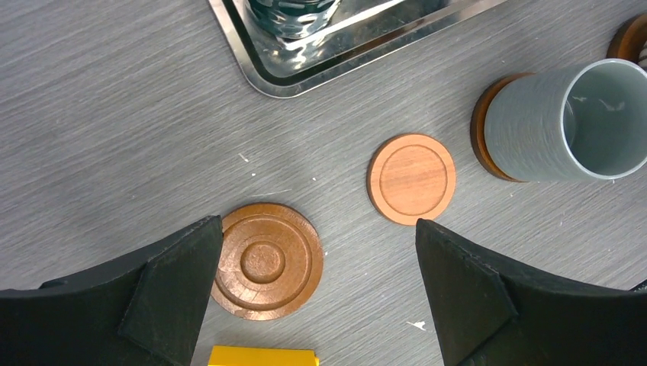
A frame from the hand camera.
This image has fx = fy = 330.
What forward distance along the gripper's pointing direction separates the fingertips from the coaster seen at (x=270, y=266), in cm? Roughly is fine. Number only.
6
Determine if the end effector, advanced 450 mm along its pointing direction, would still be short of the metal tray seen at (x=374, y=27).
No
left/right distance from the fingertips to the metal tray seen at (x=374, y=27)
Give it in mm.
right: 50
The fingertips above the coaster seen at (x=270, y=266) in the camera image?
Yes
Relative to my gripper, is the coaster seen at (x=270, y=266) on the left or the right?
left
